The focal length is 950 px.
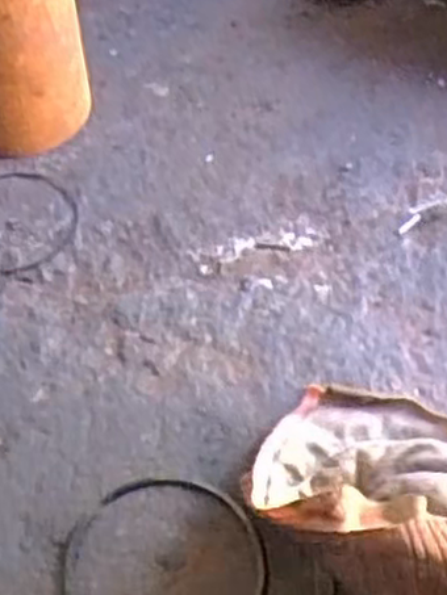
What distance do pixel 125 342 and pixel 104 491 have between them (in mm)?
98

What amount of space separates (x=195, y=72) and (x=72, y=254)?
0.617 ft

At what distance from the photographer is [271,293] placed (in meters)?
0.581

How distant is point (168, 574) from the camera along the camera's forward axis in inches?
18.64

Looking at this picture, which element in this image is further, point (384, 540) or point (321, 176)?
point (321, 176)

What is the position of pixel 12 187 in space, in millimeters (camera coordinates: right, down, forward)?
(-144, -75, 636)

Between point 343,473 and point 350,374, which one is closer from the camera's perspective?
point 343,473

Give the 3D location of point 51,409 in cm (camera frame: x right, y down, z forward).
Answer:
(-9.7, 6.3, 53.2)

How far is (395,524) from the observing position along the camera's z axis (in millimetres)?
433

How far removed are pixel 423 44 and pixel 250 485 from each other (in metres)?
0.383

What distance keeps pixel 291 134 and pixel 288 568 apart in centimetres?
30.8

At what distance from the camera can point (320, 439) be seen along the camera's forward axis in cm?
50.2

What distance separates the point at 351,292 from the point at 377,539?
7.36 inches

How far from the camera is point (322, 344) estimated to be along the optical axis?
1.826ft

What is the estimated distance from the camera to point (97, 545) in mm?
482

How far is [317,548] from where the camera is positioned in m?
0.441

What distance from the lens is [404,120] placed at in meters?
0.667

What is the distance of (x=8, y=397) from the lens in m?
0.537

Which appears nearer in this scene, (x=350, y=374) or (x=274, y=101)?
(x=350, y=374)

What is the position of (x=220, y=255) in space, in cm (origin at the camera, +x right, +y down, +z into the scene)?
(-0.2, -2.7, 60.2)

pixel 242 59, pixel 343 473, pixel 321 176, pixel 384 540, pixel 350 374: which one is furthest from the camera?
pixel 242 59

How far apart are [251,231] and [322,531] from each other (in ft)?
0.766

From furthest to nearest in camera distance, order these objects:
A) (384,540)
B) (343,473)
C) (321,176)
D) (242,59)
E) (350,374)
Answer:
1. (242,59)
2. (321,176)
3. (350,374)
4. (343,473)
5. (384,540)
